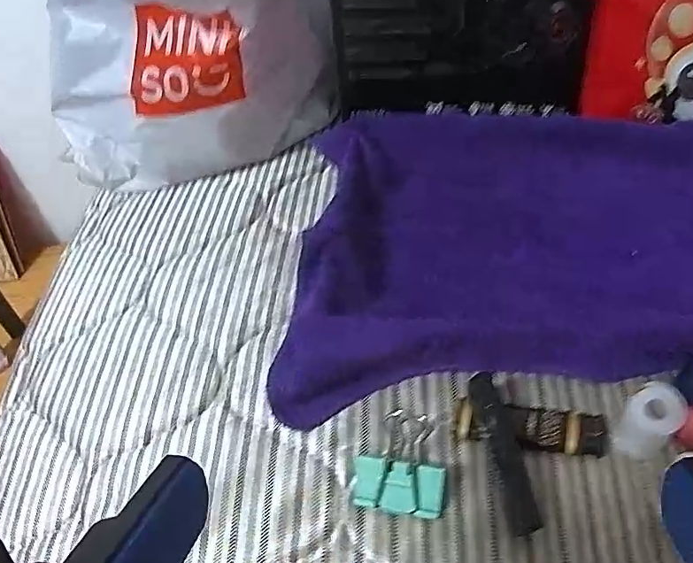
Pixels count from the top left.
<question>Give the 3D distance separating the black stick located at <510, 470> and the dark brown tube located at <552, 430>. In meters, please. Roughly is fine.</question>
<answer>Approx. 0.04m</answer>
<question>Can you tell how far the teal binder clip located at <402, 492> is from the camera? In meters, please. Roughly is fine.</question>
<answer>Approx. 0.24m</answer>
<question>Determine whether the black stick located at <510, 470> is located at a distance greater than 0.1m from the camera. Return a boolean.</question>
<answer>True</answer>
<question>Work out how far the white Miniso bag located at <163, 45> is from the camera's viewpoint. In meters, please. Roughly is fine.</question>
<answer>Approx. 0.34m</answer>
<question>In this picture, how far from the camera is the spot at <651, 151>? In meters, please. Roughly is fine.</question>
<answer>Approx. 0.37m</answer>
<question>Tell me the distance from the viewpoint to the spot at <331, 444>. In meters, please. Roughly is fine.</question>
<answer>Approx. 0.27m</answer>
<question>In this picture, how far from the camera is the dark brown tube located at <552, 430>? In meters, please. Roughly is fine.</question>
<answer>Approx. 0.25m</answer>
<question>depth from camera for the spot at <648, 428>
In meters, please. Roughly is fine.</question>
<answer>Approx. 0.22m</answer>
